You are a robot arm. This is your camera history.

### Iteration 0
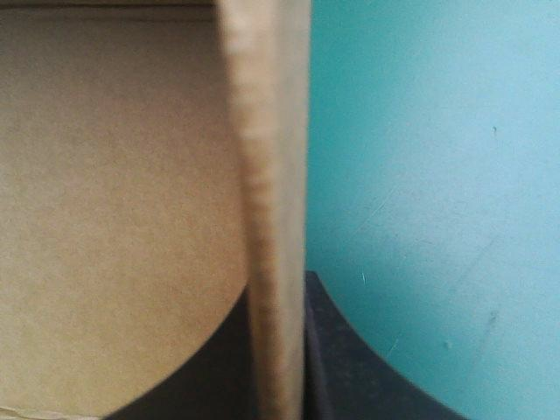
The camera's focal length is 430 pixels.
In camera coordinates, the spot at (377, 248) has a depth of 35 cm.

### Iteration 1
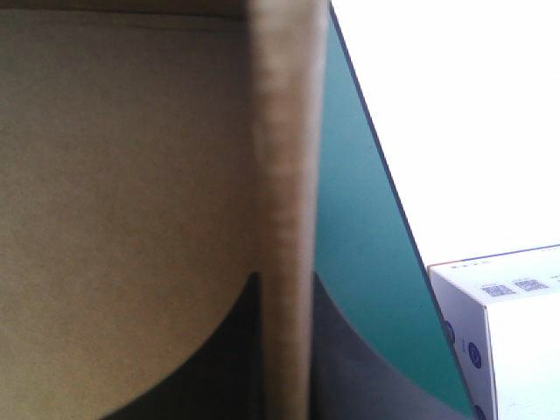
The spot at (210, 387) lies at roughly 7 cm from the camera.
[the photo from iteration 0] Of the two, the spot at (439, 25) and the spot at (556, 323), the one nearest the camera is the spot at (556, 323).
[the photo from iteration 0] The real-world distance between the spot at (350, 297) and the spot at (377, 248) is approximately 5 cm.
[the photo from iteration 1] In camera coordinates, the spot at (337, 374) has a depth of 7 cm.
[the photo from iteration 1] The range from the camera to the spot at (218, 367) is 7 cm.
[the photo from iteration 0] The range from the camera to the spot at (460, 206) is 34 cm.
